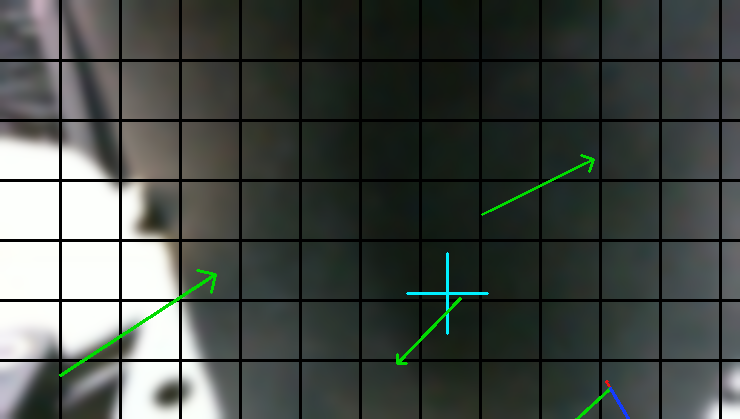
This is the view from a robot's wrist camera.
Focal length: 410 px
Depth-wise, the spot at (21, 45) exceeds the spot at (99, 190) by 44.5 inches.
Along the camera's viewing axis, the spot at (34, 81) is 57.8 inches out.
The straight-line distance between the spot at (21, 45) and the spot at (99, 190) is 64.6 inches.
